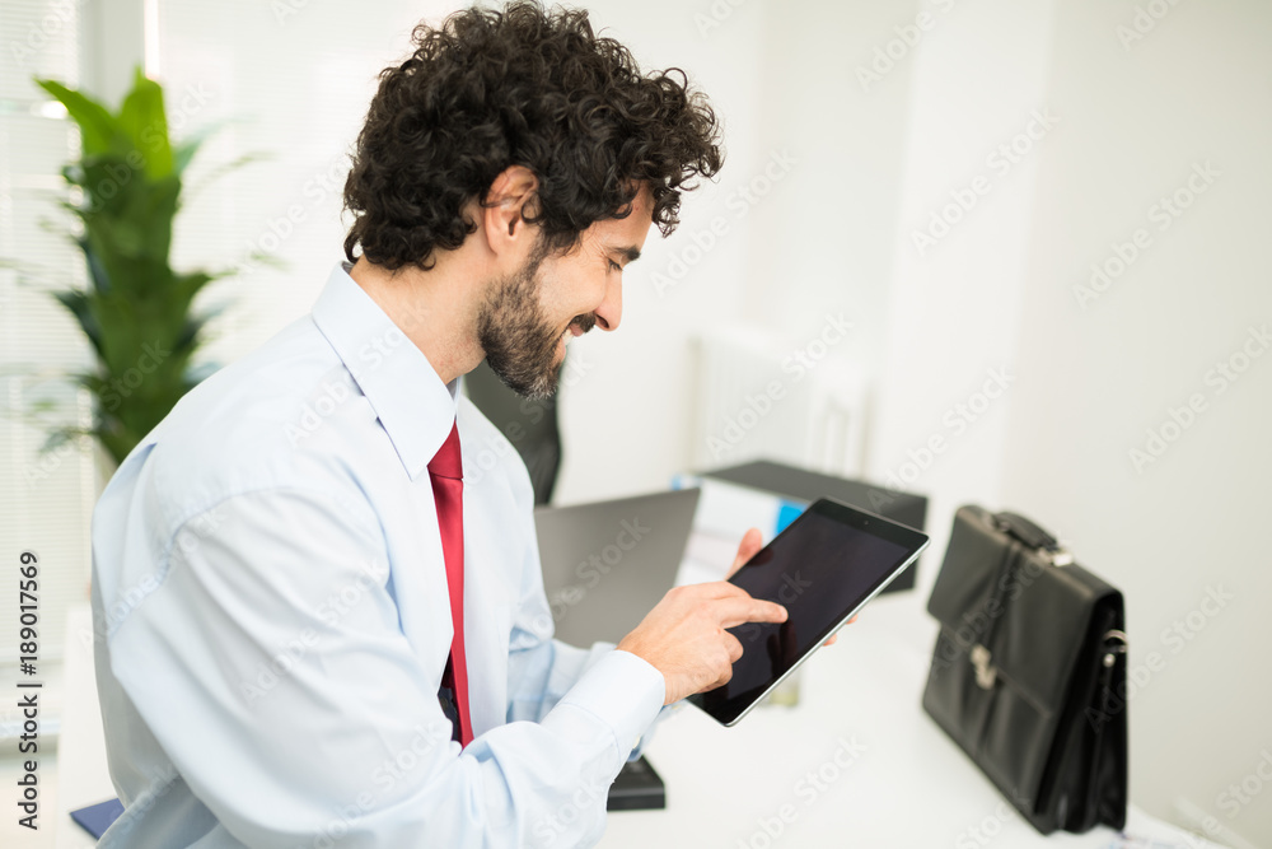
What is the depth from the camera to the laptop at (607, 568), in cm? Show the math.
Edges: (535, 525), (691, 525)
Physical span parallel to the image plane ≈ 24.4 cm
Span in the image = 691 - 535 = 156 px
Focal length ≈ 920 px
Distance from the camera = focal length × physical span / span in the image = 920 × 24.4 / 156 = 143.9 cm
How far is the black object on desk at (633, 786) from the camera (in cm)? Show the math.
Edges: (608, 793), (666, 793)
Physical span parallel to the image plane ≈ 7.3 cm
Span in the image = 666 - 608 = 58 px
Distance from the camera = focal length × physical span / span in the image = 920 × 7.3 / 58 = 115.8 cm
